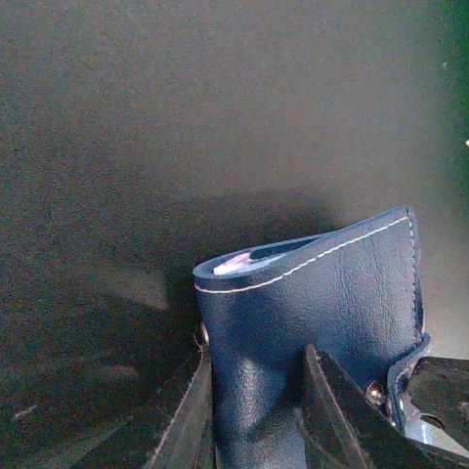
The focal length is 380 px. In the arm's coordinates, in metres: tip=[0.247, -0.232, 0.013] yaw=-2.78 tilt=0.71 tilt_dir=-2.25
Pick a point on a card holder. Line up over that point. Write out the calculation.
Card holder: at (334, 303)
Going straight down, the gripper lands at: (259, 369)
Error right in the image ≈ 0.014 m
Error up in the image ≈ 0.017 m
Image right, in the arm's axes = (cos(yaw), sin(yaw)) = (cos(-2.78), sin(-2.78)) = (-0.935, -0.354)
Image up, in the arm's axes = (-sin(yaw), cos(yaw)) = (0.354, -0.935)
Move = error right * image right + error up * image up = 0.014 * (-0.935, -0.354) + 0.017 * (0.354, -0.935) = (-0.007, -0.021) m
Goal = tip + move = (0.247, -0.232) + (-0.007, -0.021) = (0.240, -0.253) m
Distance to move = sqrt((-0.007)^2 + (-0.021)^2) = 0.022 m
Already lined up (within 0.02 m)? 0.022 >= 0.02, so no
